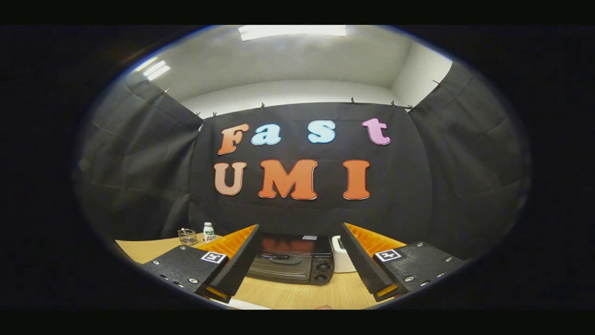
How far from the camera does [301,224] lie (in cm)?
87.1

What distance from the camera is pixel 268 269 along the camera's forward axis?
0.366 metres

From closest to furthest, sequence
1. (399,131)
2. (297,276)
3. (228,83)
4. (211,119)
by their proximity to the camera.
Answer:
(297,276) → (399,131) → (211,119) → (228,83)

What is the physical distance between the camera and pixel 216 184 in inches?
39.94

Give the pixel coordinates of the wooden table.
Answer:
(297,292)

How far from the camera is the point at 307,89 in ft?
6.048

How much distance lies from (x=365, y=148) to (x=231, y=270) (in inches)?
38.61

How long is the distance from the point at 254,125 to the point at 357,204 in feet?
3.154

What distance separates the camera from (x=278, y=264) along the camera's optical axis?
14.30 inches

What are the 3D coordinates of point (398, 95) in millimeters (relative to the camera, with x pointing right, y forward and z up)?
(1495, 1690, 1384)

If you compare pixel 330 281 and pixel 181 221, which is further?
pixel 181 221

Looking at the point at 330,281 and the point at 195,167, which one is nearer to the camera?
the point at 330,281

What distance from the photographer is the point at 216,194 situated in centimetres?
101.4

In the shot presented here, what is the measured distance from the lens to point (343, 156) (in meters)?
0.912

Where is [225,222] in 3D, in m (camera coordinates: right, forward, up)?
(-0.555, 0.956, -0.408)

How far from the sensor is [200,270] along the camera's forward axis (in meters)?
0.054

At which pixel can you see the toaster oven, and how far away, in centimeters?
(292, 265), 35.8 centimeters

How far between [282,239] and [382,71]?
8.685ft

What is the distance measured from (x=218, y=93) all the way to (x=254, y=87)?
26.70 inches
